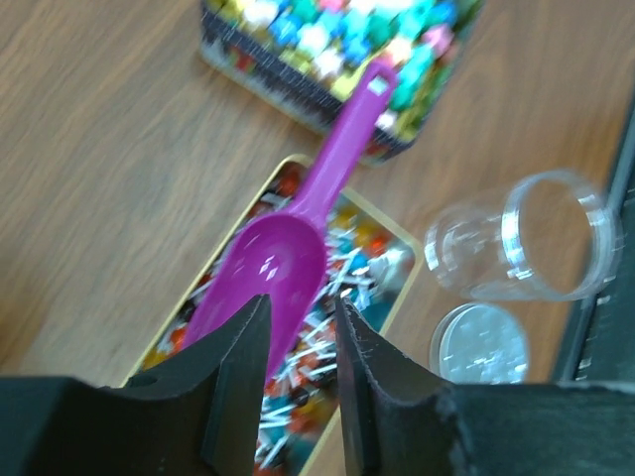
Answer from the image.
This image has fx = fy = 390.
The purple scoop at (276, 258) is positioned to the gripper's left.
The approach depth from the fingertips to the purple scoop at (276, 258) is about 7 cm.
